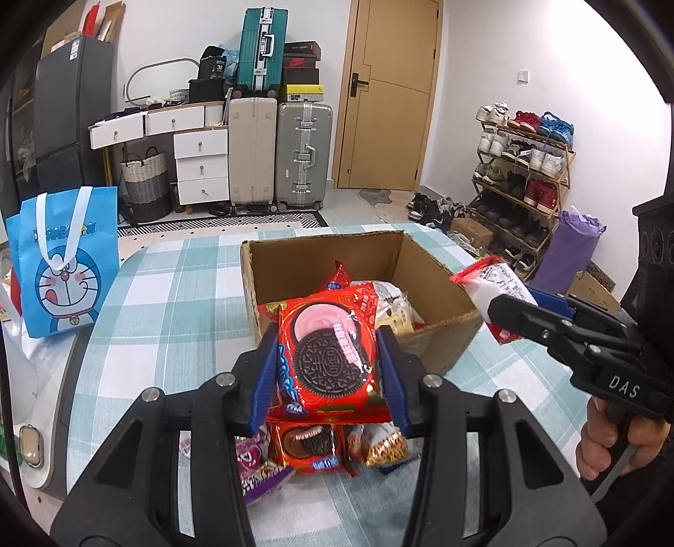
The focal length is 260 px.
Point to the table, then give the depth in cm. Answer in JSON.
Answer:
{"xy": [169, 295], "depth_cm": 32.7}

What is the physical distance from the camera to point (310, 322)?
0.111 metres

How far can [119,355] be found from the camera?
22.1cm

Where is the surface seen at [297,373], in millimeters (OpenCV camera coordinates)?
(-13, 44, 96)

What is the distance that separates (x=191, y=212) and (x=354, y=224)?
1.209 metres

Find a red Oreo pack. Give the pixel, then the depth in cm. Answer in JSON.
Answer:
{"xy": [310, 448], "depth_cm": 16.5}

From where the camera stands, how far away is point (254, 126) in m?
1.467

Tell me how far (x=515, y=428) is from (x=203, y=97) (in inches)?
75.08

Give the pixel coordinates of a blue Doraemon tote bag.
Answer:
[63, 269]

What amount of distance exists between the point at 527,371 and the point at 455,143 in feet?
8.780

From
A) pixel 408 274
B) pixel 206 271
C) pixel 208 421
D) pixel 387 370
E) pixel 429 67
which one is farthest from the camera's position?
pixel 429 67

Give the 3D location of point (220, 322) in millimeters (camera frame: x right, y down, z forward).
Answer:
(-138, 76, 303)

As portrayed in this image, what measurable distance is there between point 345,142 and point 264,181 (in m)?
1.078

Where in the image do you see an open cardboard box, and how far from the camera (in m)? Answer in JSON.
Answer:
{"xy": [430, 269], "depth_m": 0.276}

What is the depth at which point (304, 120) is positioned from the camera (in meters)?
1.526

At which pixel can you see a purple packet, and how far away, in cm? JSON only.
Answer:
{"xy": [253, 467], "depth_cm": 13.0}

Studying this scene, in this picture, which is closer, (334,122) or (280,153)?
(280,153)

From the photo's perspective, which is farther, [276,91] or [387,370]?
[276,91]

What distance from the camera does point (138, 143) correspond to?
1.563 metres

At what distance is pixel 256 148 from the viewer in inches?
61.20

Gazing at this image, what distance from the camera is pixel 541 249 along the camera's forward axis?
1.207 m

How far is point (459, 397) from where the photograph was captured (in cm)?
6.9
